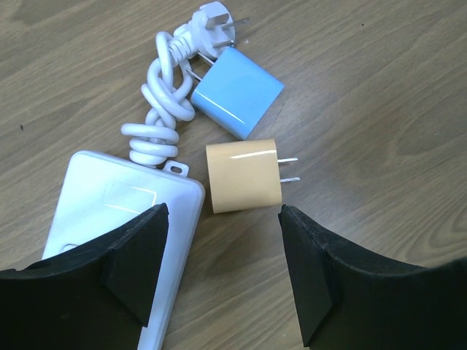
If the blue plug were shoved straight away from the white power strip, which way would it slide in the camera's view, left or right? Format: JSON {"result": "right"}
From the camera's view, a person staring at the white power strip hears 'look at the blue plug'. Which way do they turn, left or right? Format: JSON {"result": "right"}
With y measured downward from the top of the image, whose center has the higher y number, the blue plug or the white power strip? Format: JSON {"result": "the white power strip"}
